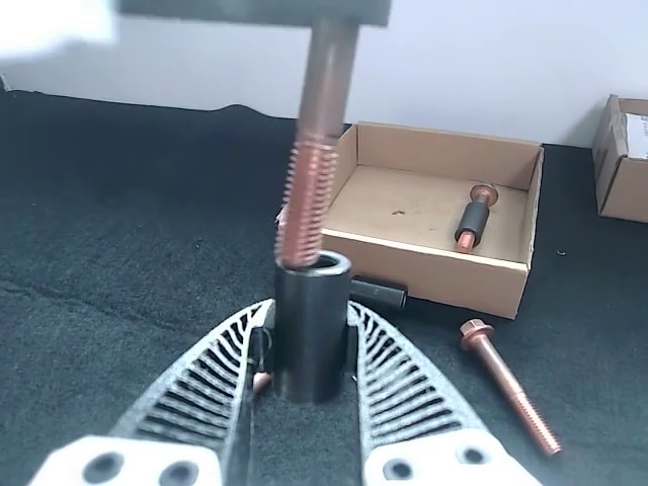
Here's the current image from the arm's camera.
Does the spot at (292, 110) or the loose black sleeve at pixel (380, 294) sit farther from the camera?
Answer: The spot at (292, 110)
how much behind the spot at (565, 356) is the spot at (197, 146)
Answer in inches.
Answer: ~11.5 inches
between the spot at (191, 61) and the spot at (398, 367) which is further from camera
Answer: The spot at (191, 61)
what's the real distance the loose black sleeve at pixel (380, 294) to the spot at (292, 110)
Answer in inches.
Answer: ~12.5 inches
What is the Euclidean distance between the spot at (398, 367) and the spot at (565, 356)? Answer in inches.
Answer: ~8.0 inches
